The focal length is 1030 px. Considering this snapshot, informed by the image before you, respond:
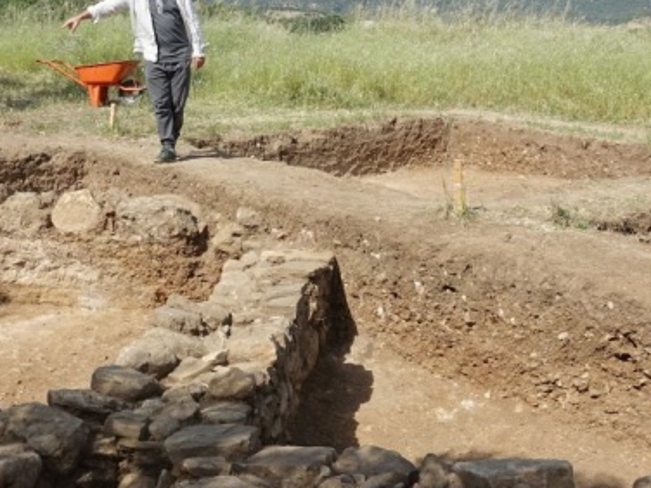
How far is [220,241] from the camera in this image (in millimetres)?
7963

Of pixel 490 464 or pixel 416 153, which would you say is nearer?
pixel 490 464

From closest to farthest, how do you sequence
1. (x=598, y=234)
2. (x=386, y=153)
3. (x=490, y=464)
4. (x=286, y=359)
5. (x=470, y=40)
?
(x=490, y=464), (x=286, y=359), (x=598, y=234), (x=386, y=153), (x=470, y=40)

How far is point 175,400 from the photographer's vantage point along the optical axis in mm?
4656

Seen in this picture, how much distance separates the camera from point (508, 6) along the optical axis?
17.0 metres

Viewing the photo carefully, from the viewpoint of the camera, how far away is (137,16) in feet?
26.2

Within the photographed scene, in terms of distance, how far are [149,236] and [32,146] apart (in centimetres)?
177

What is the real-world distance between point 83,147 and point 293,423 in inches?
167

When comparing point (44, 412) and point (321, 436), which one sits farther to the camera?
point (321, 436)

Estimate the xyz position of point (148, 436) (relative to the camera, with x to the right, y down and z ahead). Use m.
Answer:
(-0.75, 0.82, 4.28)

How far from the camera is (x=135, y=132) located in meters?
10.1

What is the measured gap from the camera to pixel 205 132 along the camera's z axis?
10.4 m

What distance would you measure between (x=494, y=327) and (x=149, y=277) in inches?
122

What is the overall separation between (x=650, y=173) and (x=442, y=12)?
8.00m

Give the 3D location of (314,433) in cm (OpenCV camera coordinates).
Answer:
(-7, 112, 606)

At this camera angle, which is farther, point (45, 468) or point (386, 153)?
point (386, 153)

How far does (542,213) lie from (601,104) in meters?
5.56

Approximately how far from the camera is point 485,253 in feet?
21.6

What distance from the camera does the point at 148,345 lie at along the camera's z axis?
542cm

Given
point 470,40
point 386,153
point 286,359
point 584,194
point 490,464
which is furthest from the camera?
point 470,40

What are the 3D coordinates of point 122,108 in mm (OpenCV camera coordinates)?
(-2319, -1543, 11769)

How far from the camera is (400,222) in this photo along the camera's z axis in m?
7.14

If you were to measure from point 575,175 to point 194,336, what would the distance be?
612 cm
